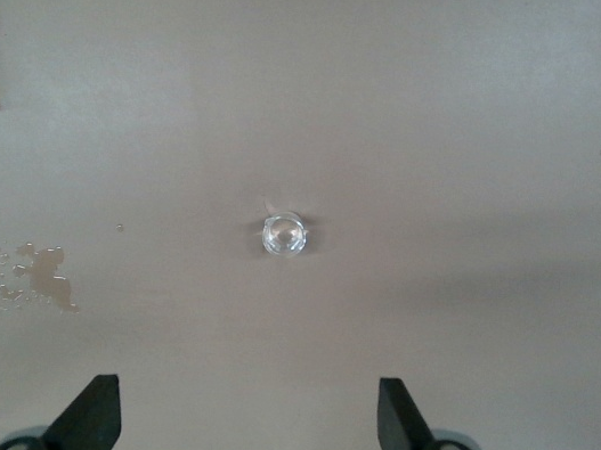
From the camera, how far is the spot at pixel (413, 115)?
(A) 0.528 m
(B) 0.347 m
A
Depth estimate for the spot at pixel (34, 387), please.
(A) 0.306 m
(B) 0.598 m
B
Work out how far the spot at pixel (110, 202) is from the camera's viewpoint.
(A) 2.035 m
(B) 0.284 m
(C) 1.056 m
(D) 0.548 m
D
